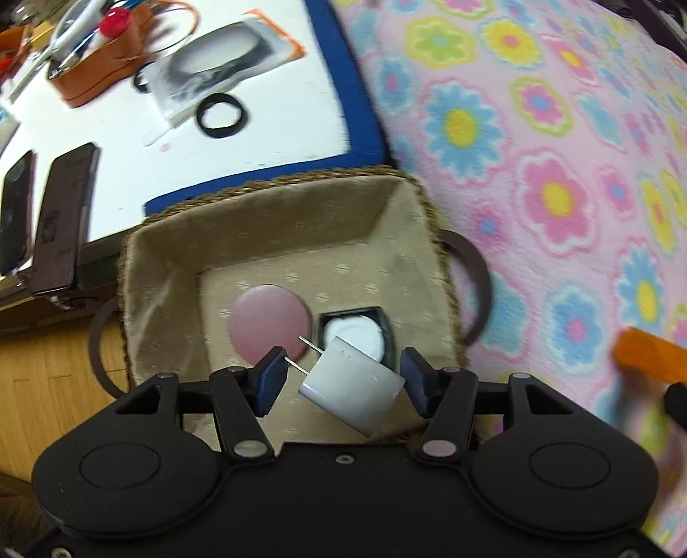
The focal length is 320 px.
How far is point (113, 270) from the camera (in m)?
0.28
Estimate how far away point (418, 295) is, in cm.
24.2
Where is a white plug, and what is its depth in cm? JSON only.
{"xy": [349, 384], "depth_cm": 14.3}
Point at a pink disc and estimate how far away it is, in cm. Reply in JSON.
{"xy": [268, 316], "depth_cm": 27.9}
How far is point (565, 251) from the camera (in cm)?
17.1
